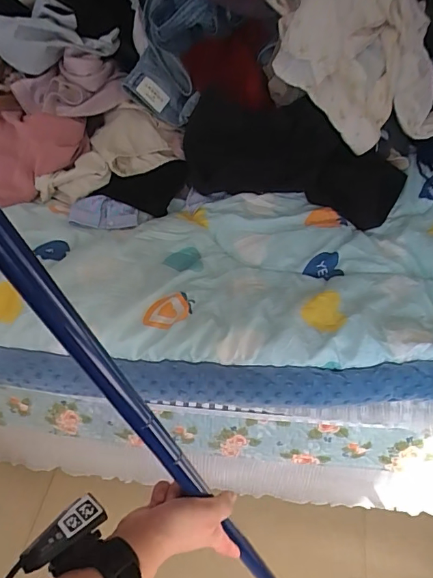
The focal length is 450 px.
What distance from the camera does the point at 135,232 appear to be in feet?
2.932

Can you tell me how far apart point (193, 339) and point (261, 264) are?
0.757ft

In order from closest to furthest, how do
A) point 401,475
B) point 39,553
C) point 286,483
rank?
point 39,553 < point 401,475 < point 286,483

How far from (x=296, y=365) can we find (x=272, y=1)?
0.695 metres

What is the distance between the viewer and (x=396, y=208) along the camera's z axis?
3.137ft

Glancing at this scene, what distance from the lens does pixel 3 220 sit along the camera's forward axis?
0.813 ft

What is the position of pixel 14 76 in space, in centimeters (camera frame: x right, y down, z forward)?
(-45.2, -47.5, 100.3)

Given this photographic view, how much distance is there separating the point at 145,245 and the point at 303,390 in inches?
16.02

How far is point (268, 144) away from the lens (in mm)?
944

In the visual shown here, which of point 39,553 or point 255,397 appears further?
point 255,397

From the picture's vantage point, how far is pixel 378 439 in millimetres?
755

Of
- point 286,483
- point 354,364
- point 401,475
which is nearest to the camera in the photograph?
point 354,364

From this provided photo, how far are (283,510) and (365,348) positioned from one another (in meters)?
0.597

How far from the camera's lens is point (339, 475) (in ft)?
2.951

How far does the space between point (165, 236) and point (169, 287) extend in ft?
0.497

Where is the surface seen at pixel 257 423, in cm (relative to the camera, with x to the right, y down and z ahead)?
(6.9, 22.8, 76.1)

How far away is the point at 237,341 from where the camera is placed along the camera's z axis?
2.418ft

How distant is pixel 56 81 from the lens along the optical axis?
3.236ft

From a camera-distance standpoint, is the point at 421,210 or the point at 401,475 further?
the point at 421,210

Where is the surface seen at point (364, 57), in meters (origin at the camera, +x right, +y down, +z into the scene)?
(0.289, -0.452, 0.875)

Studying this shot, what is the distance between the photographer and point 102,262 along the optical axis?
0.833m

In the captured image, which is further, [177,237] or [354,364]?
[177,237]

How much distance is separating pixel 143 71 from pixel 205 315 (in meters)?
0.586
